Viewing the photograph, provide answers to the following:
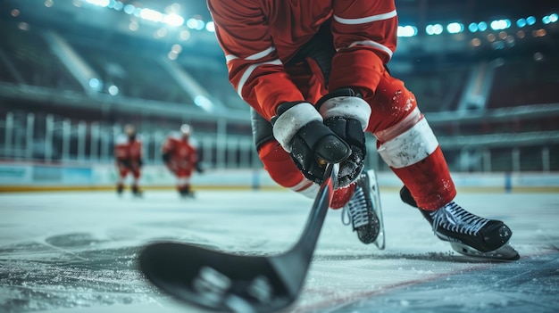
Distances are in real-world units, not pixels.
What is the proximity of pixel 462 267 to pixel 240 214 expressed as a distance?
7.11 feet

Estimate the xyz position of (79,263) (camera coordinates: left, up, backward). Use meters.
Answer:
(0.54, -0.29, -1.18)

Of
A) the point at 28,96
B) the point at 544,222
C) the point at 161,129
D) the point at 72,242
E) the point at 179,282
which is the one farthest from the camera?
the point at 161,129

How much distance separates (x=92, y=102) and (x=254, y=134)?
1009cm

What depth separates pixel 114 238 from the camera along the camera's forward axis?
5.63 feet

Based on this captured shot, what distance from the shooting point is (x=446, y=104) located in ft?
45.6

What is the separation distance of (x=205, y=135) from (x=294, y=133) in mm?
11592

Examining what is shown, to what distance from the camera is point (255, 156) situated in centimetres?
1209

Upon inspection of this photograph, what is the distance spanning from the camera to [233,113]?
1286cm

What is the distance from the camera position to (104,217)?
2834 mm

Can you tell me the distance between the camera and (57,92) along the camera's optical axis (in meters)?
10.1

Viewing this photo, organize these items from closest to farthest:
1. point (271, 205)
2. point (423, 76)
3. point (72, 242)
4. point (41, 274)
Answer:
1. point (41, 274)
2. point (72, 242)
3. point (271, 205)
4. point (423, 76)

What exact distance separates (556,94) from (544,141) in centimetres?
170

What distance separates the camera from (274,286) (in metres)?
0.65

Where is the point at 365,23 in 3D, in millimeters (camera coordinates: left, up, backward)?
(-241, 372, -1211)

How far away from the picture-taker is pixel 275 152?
144 cm

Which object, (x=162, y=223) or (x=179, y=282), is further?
(x=162, y=223)

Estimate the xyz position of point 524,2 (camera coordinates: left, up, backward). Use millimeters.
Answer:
(-5140, 3239, -9086)

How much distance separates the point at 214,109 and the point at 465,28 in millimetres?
8617

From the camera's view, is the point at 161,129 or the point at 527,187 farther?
the point at 161,129

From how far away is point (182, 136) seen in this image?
278 inches

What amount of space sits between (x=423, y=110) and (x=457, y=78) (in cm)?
347

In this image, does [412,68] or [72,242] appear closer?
[72,242]
